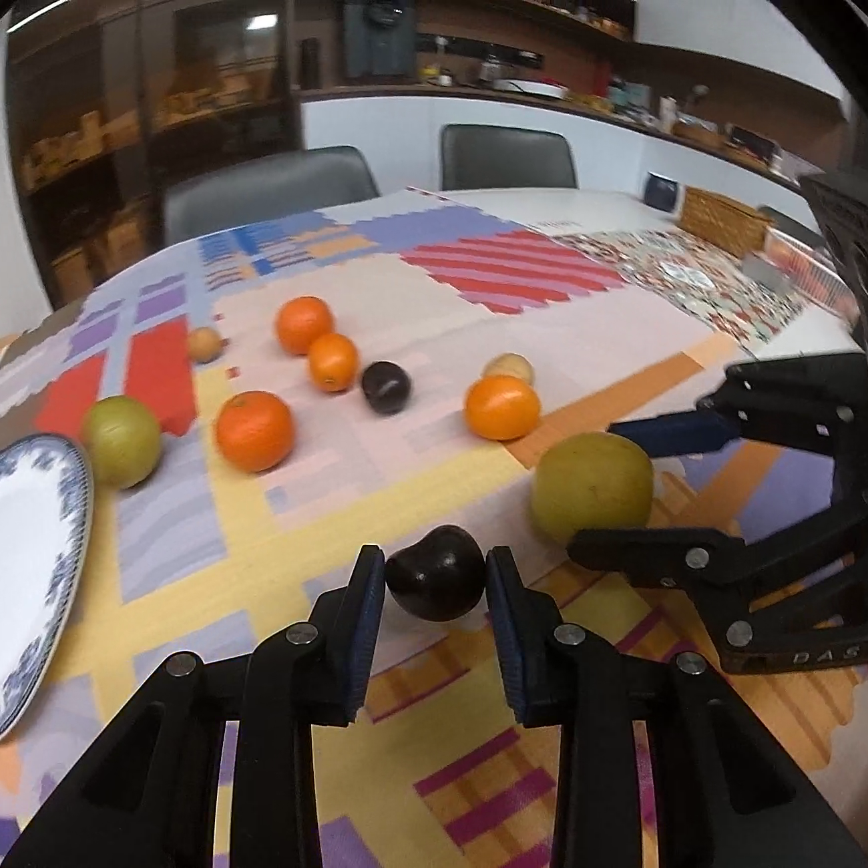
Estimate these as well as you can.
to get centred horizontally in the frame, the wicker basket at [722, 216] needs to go left.
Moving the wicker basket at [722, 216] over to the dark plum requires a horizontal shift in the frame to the left.
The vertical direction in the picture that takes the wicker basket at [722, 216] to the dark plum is down.
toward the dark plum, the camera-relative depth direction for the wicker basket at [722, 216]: closer
